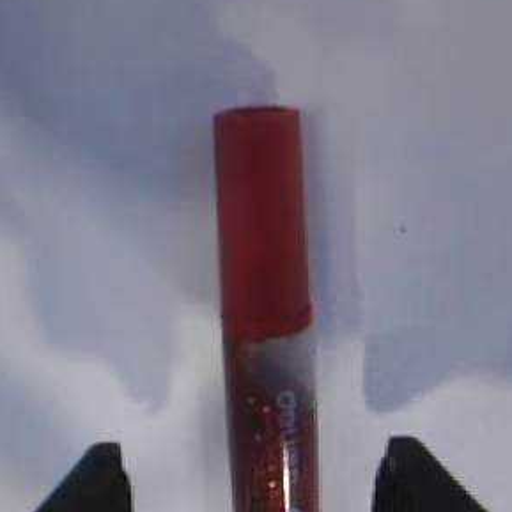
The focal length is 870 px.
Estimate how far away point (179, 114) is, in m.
0.133
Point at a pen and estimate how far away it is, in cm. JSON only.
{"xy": [268, 424], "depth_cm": 13.3}
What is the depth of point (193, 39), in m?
0.130
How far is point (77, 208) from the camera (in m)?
0.140
